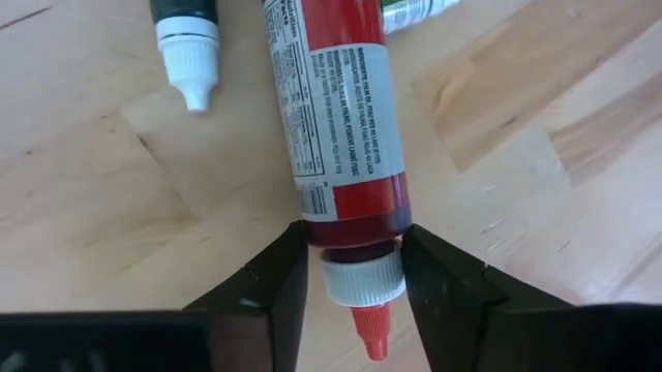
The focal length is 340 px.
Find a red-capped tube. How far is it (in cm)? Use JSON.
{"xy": [325, 32], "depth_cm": 8.6}
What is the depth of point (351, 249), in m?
0.098
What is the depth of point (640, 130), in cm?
16.7
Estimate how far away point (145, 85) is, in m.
0.105
